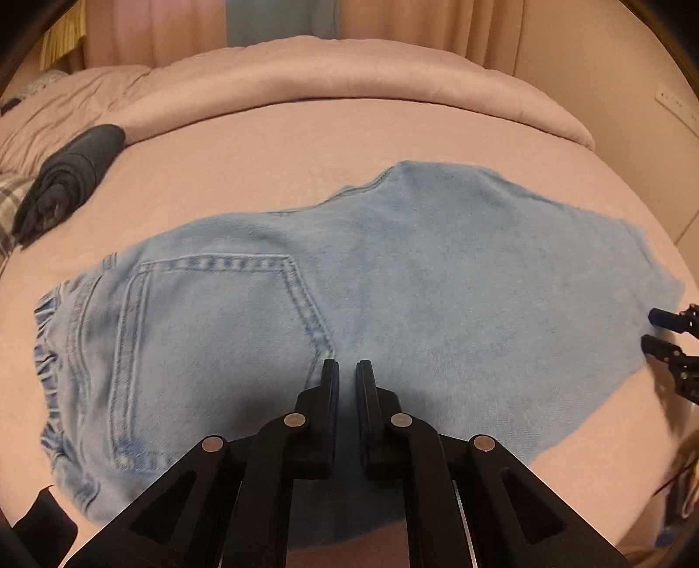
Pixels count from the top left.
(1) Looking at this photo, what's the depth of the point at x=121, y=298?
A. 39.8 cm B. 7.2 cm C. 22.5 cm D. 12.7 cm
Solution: D
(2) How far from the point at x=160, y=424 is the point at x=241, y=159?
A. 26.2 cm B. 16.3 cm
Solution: A
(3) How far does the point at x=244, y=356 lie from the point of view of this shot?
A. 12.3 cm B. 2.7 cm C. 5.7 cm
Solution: A
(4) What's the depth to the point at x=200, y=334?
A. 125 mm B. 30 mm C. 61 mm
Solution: A
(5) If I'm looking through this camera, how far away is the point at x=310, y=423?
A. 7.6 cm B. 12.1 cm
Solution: A
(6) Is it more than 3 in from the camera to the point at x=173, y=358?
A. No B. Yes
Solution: B
